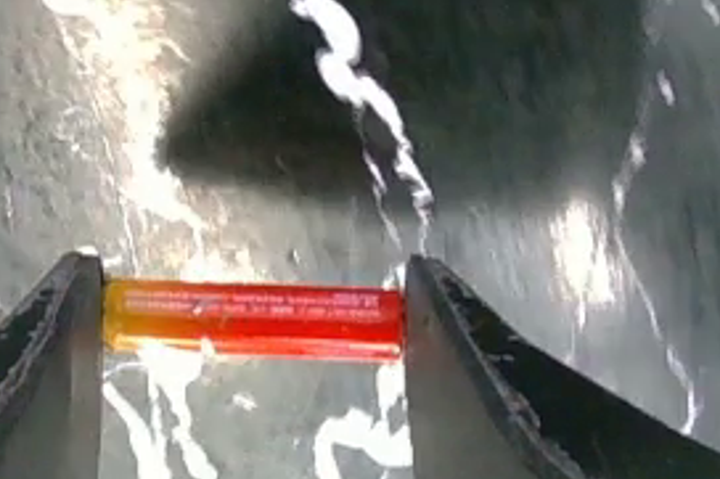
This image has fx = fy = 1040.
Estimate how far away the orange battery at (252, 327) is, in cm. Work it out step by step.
Real span: about 1.0 cm
Endpoints: (251, 356), (254, 285)
Span in pixels = sqrt((254 - 251)^2 + (356 - 285)^2) = 71 px
Depth = focal length * real span / span in pixels = 1040 * 1.0 / 71 = 14.6 cm
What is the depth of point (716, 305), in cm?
16.2
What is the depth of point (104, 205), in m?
0.172
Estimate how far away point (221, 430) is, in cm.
18.8
